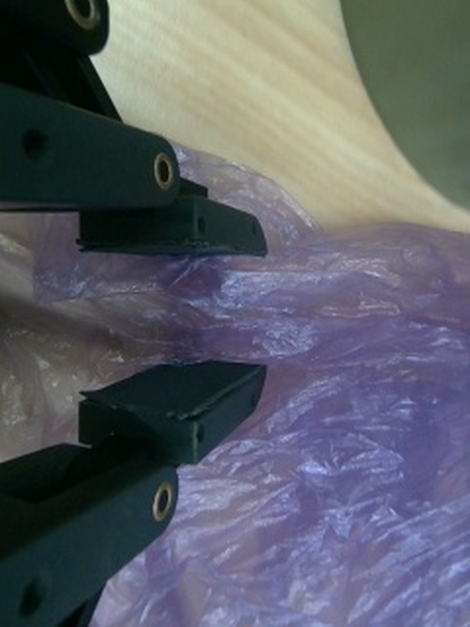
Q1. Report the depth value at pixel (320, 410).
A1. From the look of it, pixel (320, 410) is 13.3 cm from the camera.

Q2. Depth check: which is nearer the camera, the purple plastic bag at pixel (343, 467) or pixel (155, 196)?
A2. In this photo, of the purple plastic bag at pixel (343, 467) and pixel (155, 196), the one closer to the camera is pixel (155, 196).

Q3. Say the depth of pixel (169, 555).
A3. The camera sees pixel (169, 555) at a depth of 10.4 cm.

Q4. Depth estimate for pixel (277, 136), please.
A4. From the viewpoint of this photo, pixel (277, 136) is 12.4 cm away.

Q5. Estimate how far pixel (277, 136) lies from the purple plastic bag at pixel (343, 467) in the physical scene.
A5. The purple plastic bag at pixel (343, 467) and pixel (277, 136) are 10.6 cm apart.

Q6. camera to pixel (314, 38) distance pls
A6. From the lens, pixel (314, 38) is about 12.7 cm away.

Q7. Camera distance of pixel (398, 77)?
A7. In this image, the depth of pixel (398, 77) is roughly 12.7 cm.

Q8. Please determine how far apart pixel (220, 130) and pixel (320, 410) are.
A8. The direct distance between pixel (220, 130) and pixel (320, 410) works out to 8.8 cm.

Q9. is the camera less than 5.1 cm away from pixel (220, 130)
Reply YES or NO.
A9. NO

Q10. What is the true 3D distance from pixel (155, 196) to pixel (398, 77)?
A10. Straight-line distance, pixel (155, 196) to pixel (398, 77): 10.4 cm.

